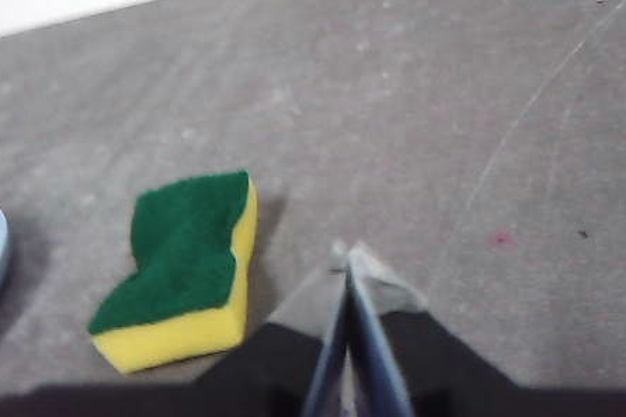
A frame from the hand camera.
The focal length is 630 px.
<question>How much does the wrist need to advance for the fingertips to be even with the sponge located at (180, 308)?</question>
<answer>Estimated 113 millimeters.</answer>
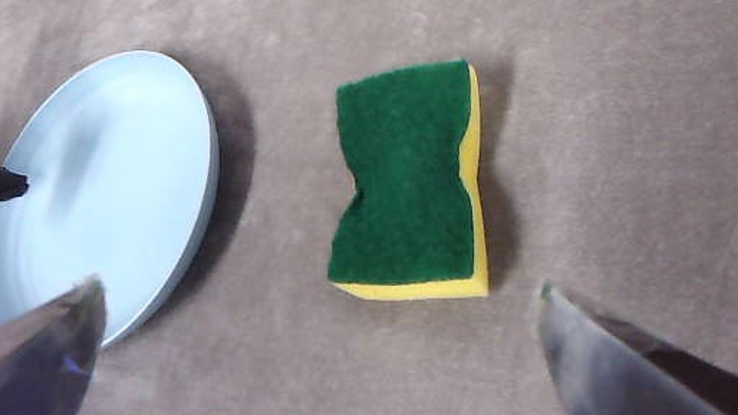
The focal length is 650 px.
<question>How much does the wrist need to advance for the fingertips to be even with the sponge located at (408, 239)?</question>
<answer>Estimated 121 millimeters.</answer>
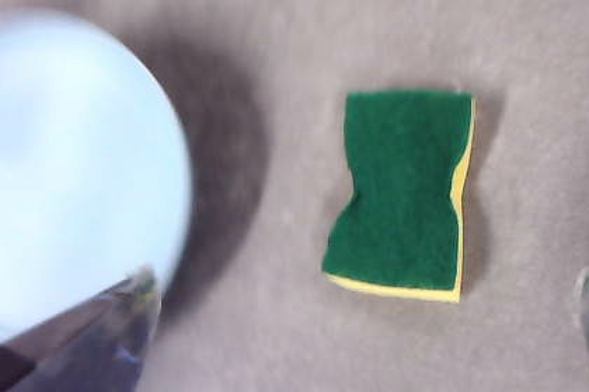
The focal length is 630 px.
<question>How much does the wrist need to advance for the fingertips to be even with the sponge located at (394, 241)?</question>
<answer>Estimated 146 millimeters.</answer>
